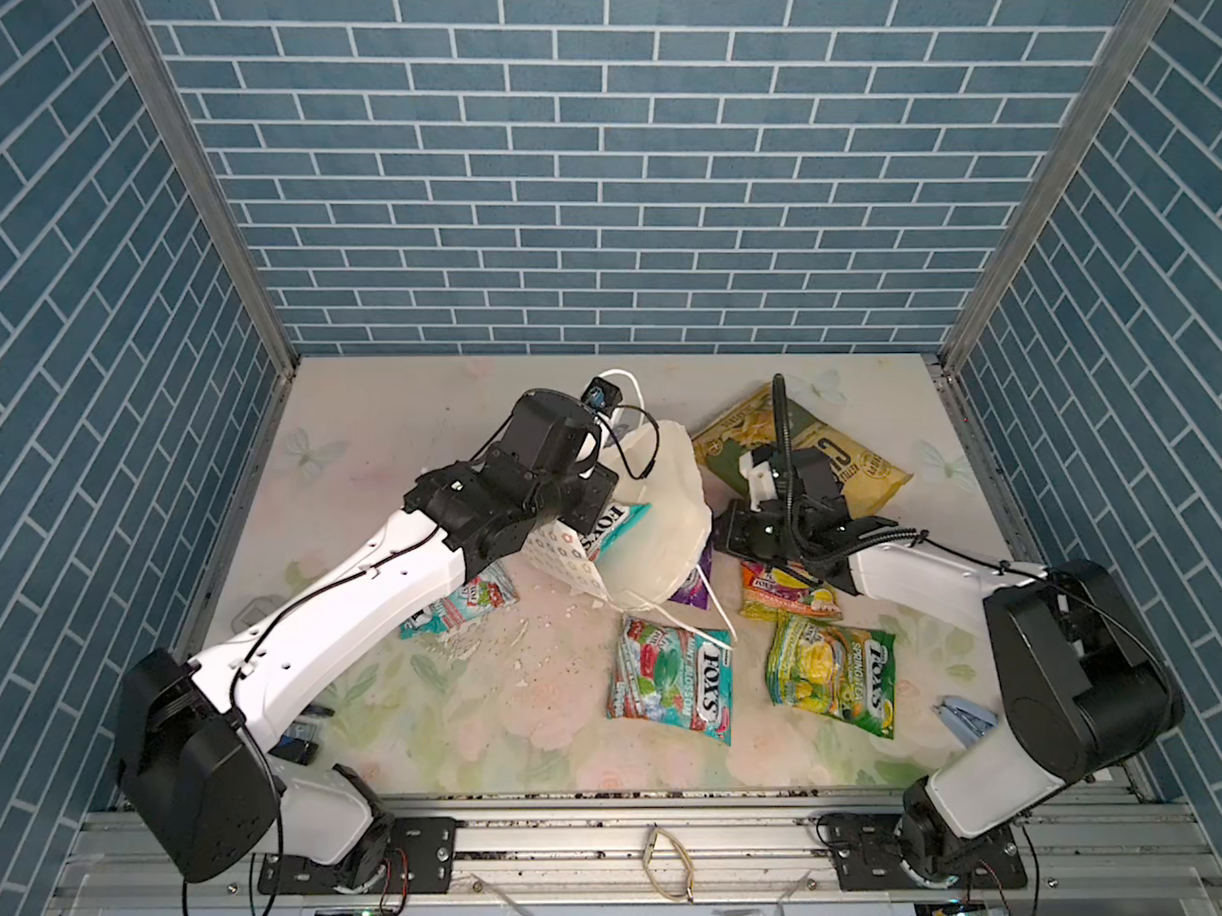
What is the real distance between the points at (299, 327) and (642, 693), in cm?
85.6
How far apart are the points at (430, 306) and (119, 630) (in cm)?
64.1
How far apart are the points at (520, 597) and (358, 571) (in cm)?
48.7
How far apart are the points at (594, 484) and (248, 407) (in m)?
0.750
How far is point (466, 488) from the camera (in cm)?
55.0
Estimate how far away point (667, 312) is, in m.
1.194
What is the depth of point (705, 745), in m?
0.829
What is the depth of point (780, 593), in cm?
91.8
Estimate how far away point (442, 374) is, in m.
1.219
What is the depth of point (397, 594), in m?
0.485
